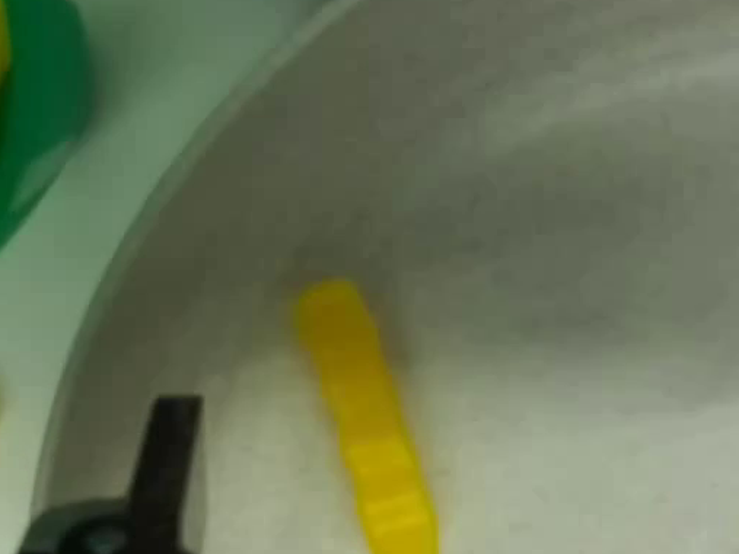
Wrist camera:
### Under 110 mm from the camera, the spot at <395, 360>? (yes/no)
No

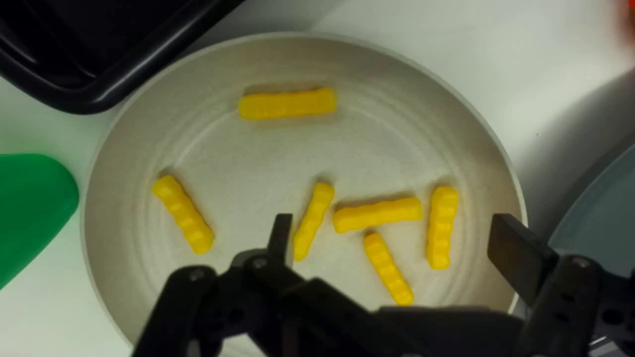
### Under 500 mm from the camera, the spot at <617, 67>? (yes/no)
Yes

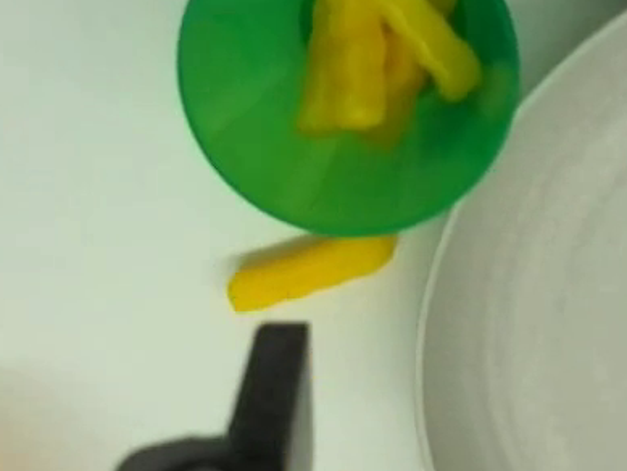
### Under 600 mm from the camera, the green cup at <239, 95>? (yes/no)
Yes

